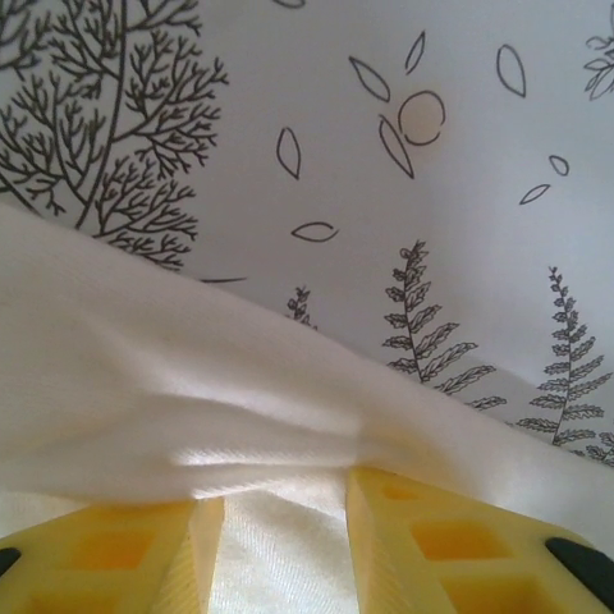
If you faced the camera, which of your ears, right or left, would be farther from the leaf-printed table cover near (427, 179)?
right
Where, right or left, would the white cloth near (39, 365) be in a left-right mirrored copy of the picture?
right
